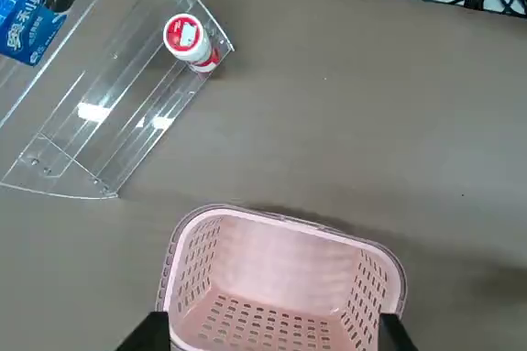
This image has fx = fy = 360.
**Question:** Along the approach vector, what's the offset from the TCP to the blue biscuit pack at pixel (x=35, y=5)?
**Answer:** 20.6 cm.

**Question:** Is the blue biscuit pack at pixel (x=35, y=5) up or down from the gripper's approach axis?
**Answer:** Go up.

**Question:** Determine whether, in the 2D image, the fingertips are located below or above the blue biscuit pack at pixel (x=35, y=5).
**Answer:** In the 2D image, the fingertips are below the blue biscuit pack at pixel (x=35, y=5).

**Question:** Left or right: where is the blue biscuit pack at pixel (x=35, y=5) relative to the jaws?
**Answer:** Going by the photo, left.

